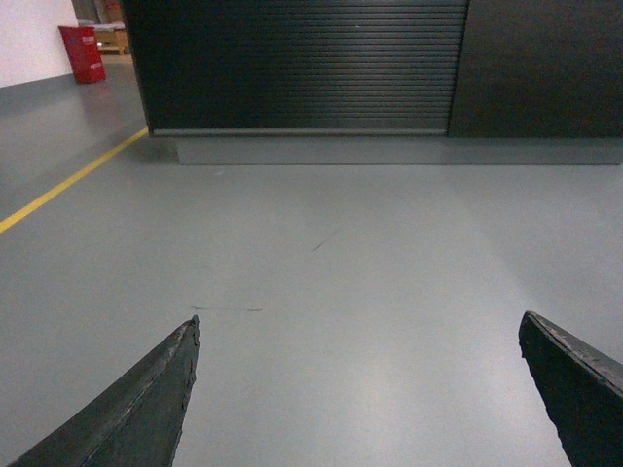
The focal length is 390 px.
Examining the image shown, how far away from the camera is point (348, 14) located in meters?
1.504

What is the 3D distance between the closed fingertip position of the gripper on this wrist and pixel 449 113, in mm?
1764

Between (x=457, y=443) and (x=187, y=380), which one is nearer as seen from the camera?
(x=187, y=380)

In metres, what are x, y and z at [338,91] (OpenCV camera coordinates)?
(0.084, -0.628, 1.647)

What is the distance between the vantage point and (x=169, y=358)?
0.270 ft

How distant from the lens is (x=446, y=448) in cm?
68.5

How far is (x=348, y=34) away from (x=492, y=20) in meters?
0.543

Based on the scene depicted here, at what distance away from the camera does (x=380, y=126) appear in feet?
5.623

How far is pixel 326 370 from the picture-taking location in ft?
2.738

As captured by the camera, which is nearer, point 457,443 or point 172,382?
point 172,382

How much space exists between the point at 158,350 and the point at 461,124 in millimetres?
1799

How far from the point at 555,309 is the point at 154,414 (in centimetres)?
112.4

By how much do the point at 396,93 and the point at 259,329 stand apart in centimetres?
118.8

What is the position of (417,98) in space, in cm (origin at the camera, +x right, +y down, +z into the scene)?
(41.7, -60.1, 165.1)

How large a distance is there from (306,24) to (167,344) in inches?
66.16

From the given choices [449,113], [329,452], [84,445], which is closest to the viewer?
[84,445]

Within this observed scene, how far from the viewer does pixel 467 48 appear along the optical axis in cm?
153.3

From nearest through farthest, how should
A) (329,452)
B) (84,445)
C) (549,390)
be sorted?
(84,445) → (549,390) → (329,452)

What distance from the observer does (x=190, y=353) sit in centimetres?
9.4

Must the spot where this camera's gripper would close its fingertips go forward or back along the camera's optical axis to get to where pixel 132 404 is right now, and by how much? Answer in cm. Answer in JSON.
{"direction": "back", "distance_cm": 3.0}

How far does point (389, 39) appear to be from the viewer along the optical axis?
1543 mm

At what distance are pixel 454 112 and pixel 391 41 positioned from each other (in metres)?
0.392

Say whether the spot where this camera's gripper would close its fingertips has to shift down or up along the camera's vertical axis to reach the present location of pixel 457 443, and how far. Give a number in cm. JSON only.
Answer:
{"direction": "down", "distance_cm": 33.8}

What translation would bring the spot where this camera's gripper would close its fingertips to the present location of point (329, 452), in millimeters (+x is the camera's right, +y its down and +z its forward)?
(11, 349, 580)

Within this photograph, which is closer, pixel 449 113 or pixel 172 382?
pixel 172 382

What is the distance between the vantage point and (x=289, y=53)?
1.581 m

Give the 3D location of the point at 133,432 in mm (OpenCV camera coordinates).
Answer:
(-33, 35, 70)
